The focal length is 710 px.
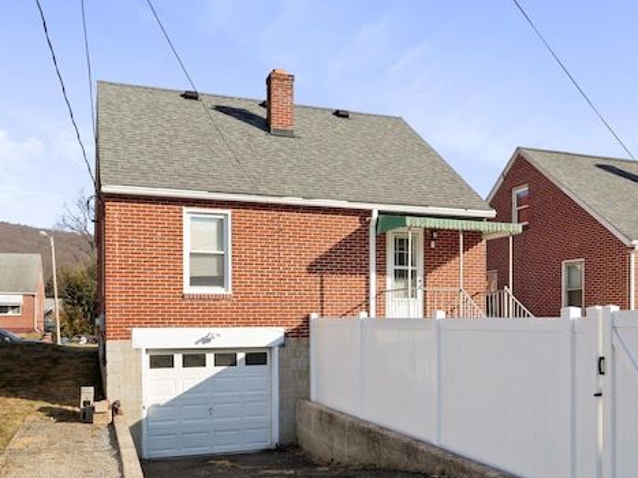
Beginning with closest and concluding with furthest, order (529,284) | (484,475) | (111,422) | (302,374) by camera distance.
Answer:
(484,475), (111,422), (302,374), (529,284)

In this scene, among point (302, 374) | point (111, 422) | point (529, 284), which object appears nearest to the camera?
point (111, 422)

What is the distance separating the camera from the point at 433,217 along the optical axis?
55.5 feet

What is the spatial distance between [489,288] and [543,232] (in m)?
3.33

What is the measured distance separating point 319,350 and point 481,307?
422 centimetres

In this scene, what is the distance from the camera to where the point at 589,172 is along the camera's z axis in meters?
24.1

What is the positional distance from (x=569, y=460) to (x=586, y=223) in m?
15.4

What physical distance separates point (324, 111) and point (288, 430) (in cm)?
971

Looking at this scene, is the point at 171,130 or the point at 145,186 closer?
the point at 145,186

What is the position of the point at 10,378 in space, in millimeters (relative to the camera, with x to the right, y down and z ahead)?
(-6971, 3167, 16357)

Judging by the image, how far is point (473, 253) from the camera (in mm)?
17550

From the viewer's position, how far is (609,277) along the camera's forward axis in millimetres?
20453

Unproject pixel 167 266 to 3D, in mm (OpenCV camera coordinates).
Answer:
(-3188, 590, 15118)

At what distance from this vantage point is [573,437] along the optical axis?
724cm

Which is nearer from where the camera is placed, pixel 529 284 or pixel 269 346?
pixel 269 346

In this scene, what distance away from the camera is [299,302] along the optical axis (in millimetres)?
16148

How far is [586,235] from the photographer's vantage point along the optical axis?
2137 centimetres

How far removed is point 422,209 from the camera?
55.7 feet

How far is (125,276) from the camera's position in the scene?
14815mm

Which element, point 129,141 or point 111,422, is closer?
point 111,422

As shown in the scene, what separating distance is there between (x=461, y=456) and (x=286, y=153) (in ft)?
33.9

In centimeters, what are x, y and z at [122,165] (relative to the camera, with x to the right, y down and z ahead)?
(-420, -156, 1539)

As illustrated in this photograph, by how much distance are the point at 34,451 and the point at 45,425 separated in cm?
214
